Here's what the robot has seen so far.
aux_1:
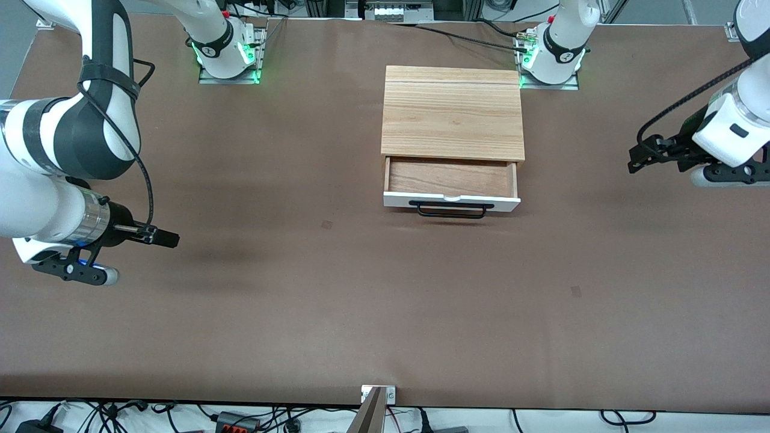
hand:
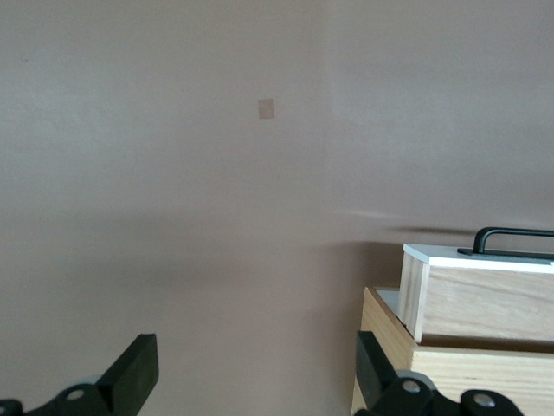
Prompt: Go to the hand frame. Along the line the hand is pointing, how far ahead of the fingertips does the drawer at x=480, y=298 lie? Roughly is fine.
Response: ~24 centimetres

